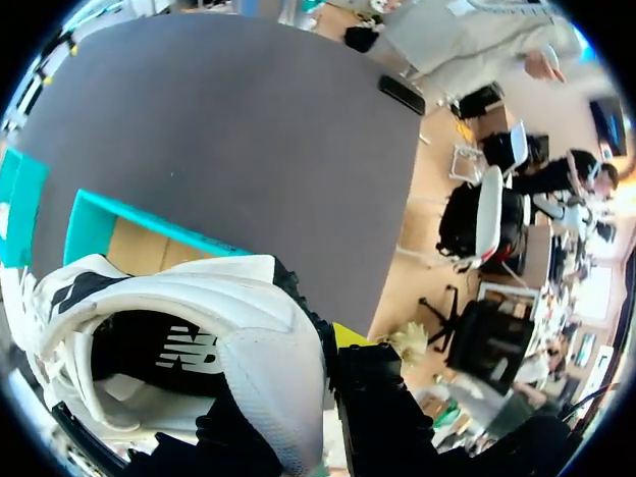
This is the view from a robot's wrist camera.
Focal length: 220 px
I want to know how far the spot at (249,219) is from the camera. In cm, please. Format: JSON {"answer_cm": 37.9}
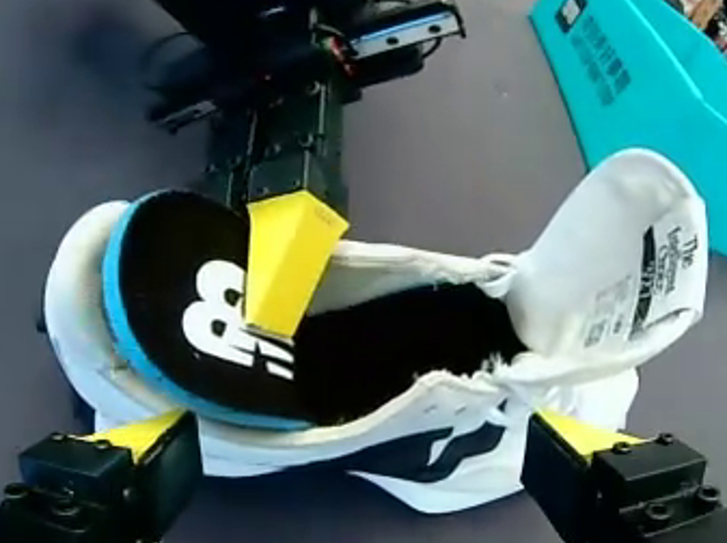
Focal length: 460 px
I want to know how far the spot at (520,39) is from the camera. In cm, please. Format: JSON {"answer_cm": 49.9}
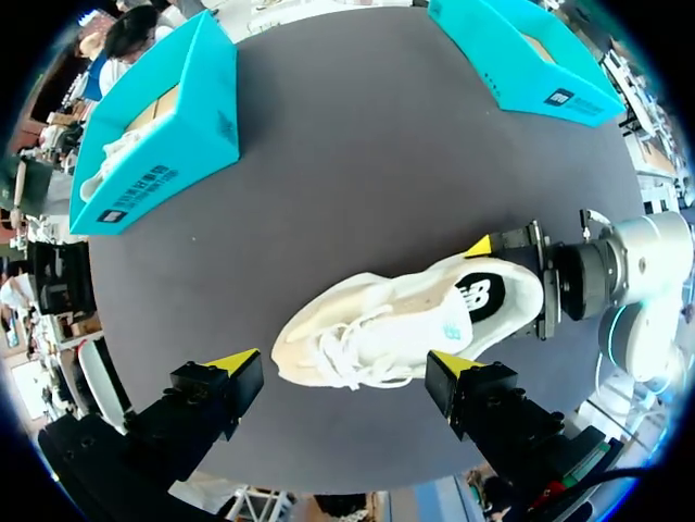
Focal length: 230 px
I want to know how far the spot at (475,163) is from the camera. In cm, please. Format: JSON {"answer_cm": 25.1}
